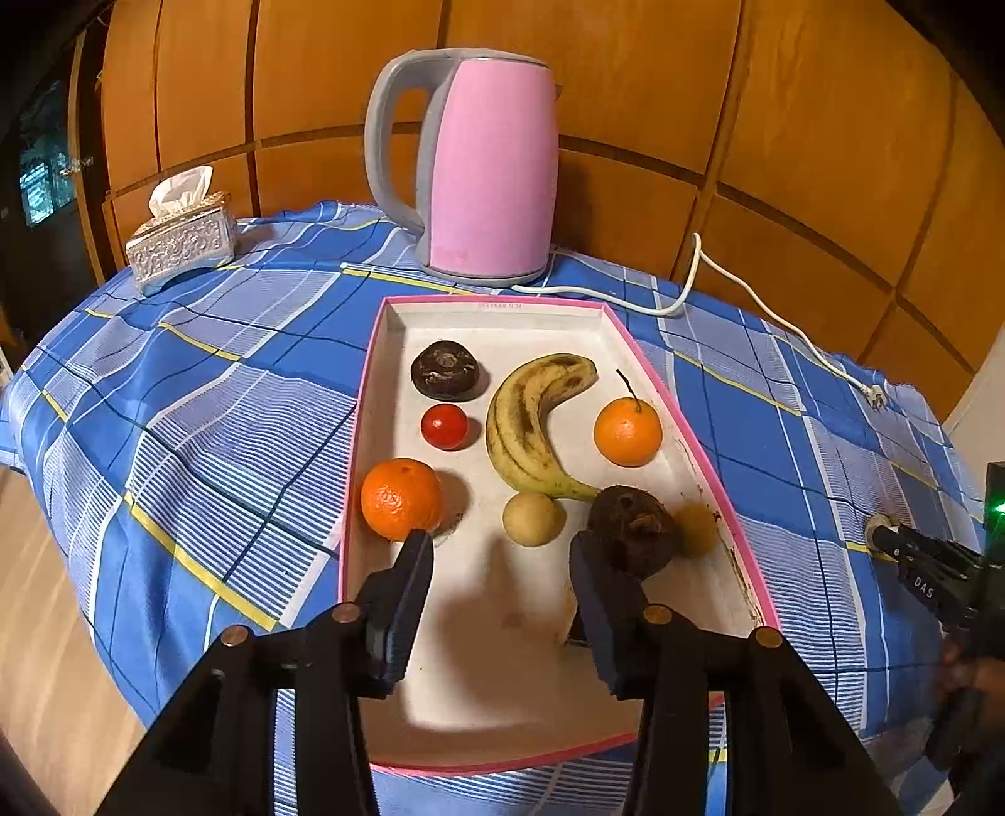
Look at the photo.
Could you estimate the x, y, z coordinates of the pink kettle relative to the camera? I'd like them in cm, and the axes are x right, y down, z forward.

[-1.1, -23.3, 27.6]

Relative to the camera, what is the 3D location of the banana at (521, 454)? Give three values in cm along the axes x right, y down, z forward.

[1.1, 0.9, 19.4]

